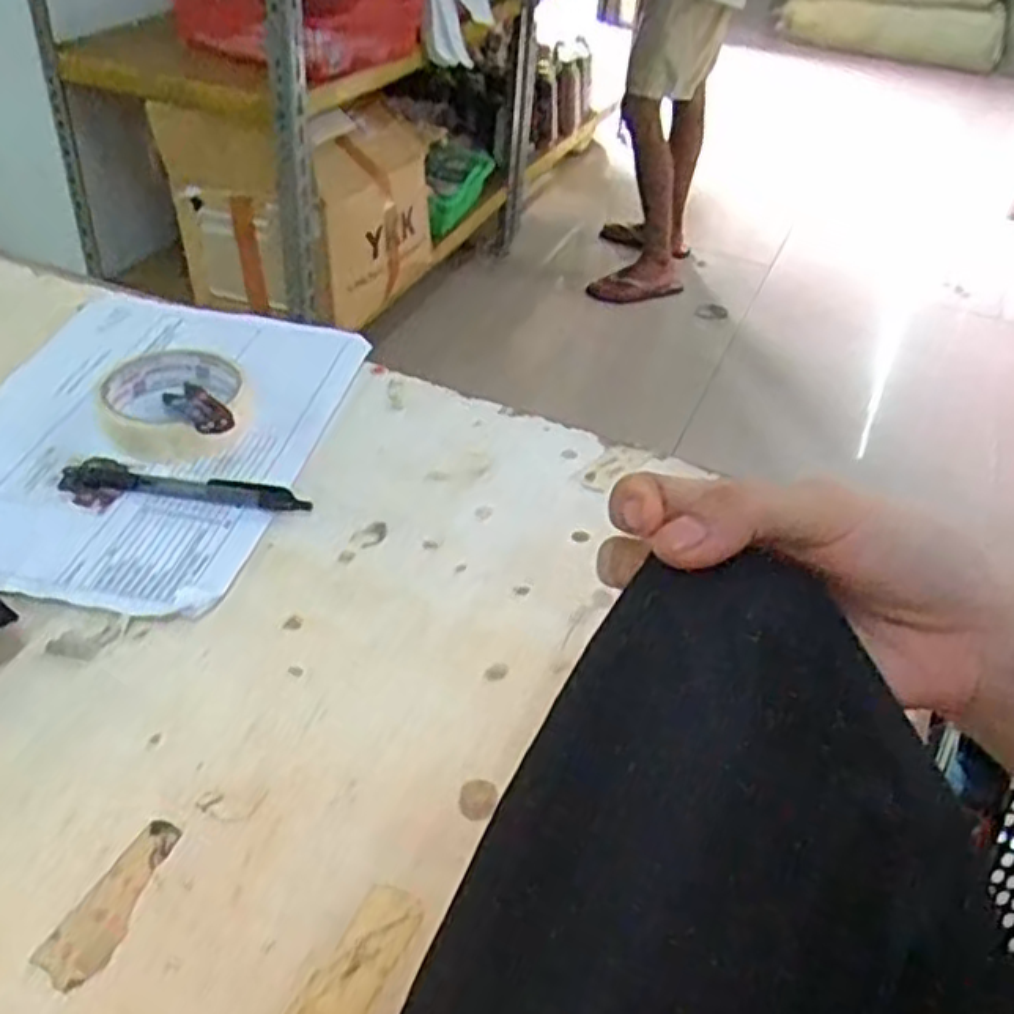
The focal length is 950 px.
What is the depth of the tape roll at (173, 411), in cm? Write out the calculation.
Edge pixels: (96, 402), (249, 402)
Real size ≈ 9.4 cm
Apparent size = 249 - 96 = 153 px
Distance = focal length × real size / apparent size = 950 × 9.4 / 153 = 58.4 cm
